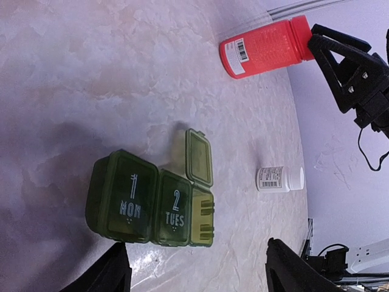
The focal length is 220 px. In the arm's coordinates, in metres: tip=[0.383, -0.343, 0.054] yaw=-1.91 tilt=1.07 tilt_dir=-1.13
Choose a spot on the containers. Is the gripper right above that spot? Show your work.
Containers: at (151, 204)
Where the gripper would land: (169, 247)
Gap right in the picture: about -0.013 m
Gap up in the picture: about 0.024 m
Picture right, in the arm's axes = (cos(yaw), sin(yaw)) = (cos(-1.91), sin(-1.91)) = (-0.333, -0.943)
Picture up, in the arm's axes = (-sin(yaw), cos(yaw)) = (0.943, -0.333)
Move = gap right * picture right + gap up * picture up = -0.013 * (-0.333, -0.943) + 0.024 * (0.943, -0.333) = (0.027, 0.004) m
Target = tip + move = (0.383, -0.343) + (0.027, 0.004) = (0.410, -0.339) m
Distance to move = sqrt(0.027^2 + 0.004^2) = 0.027 m
Lined up (within 0.02 m)? 0.027 >= 0.02, so no
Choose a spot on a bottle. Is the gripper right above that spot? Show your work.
Bottle: at (264, 48)
Where the gripper would land: (169, 247)
Gap right in the picture: about 0.103 m
Gap up in the picture: about 0.171 m
Picture right, in the arm's axes = (cos(yaw), sin(yaw)) = (cos(-1.91), sin(-1.91)) = (-0.333, -0.943)
Picture up, in the arm's axes = (-sin(yaw), cos(yaw)) = (0.943, -0.333)
Move = gap right * picture right + gap up * picture up = 0.103 * (-0.333, -0.943) + 0.171 * (0.943, -0.333) = (0.127, -0.154) m
Target = tip + move = (0.383, -0.343) + (0.127, -0.154) = (0.510, -0.497) m
Distance to move = sqrt(0.127^2 + (-0.154)^2) = 0.200 m
Lined up (within 0.02 m)? 0.200 >= 0.02, so no
